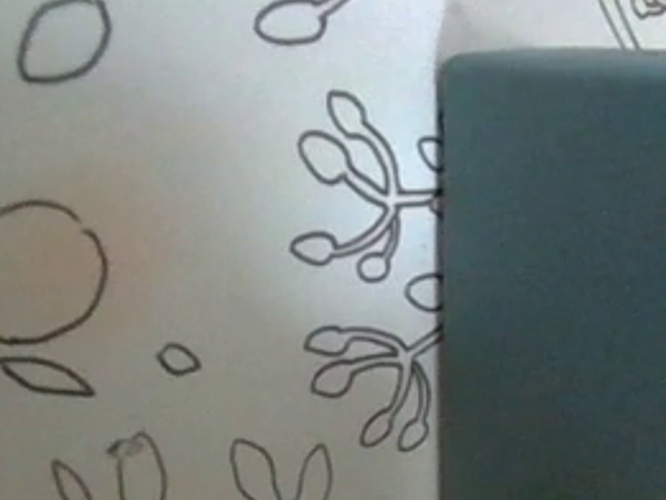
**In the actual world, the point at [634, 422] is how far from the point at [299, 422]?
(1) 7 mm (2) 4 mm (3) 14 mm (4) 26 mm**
4

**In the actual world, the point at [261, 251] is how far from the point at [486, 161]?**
19 mm.

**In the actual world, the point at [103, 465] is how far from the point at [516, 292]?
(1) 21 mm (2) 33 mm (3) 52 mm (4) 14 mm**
2

